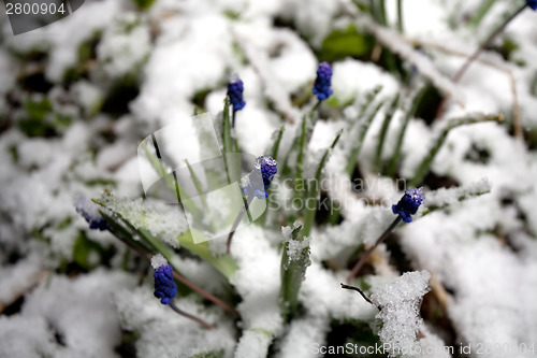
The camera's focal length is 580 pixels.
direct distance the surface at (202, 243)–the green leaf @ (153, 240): 3 centimetres
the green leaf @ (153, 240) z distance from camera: 37 centimetres
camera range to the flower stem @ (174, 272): 37 centimetres
